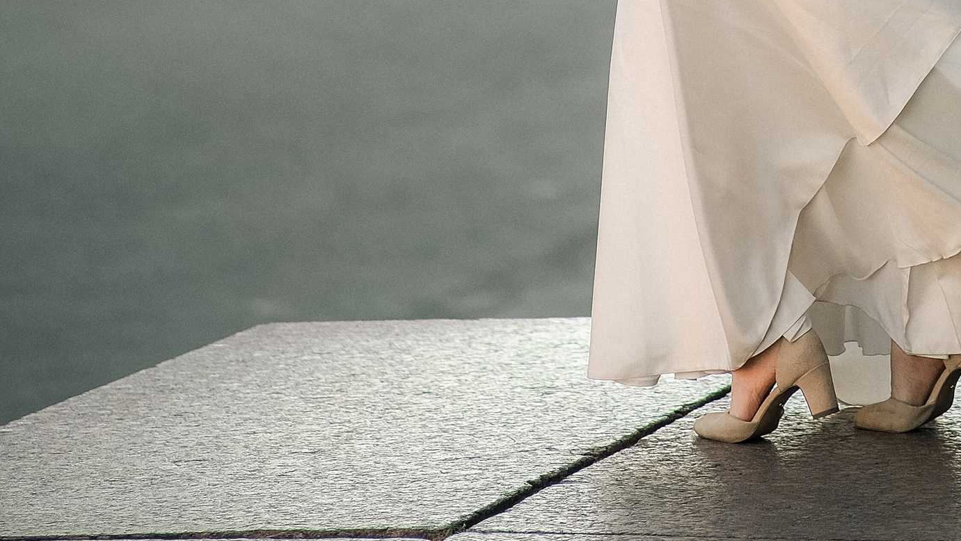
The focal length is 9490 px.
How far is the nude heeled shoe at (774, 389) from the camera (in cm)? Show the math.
Edges: (695, 426), (832, 377)
True size across the view ≈ 18.4 cm
Apparent size = √((832 − 695)² + (426 − 377)²) = 145 px
Depth = focal length × true size ÷ apparent size = 9490 × 18.4 ÷ 145 = 1204.2 cm
